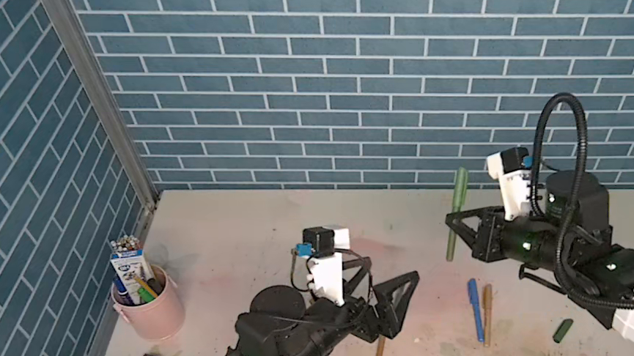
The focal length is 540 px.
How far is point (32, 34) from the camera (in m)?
0.872
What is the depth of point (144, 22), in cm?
94.9
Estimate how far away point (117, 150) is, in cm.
113.7
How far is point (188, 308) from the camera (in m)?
1.045
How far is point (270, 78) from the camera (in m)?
1.039
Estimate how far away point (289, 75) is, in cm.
103.2
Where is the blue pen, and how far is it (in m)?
(472, 288), 1.068 m
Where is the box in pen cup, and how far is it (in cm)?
(133, 272), 89.4 cm
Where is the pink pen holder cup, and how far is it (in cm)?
(160, 319), 95.1 cm
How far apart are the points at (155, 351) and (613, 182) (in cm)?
104.8
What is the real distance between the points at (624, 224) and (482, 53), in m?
0.512
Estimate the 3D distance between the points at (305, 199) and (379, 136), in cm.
24.3
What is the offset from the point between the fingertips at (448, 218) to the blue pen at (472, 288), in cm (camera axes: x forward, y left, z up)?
29.6, -8.0, -12.4
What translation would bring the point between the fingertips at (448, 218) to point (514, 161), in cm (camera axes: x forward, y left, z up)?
-8.9, -7.2, 6.8
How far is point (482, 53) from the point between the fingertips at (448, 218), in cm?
39.9
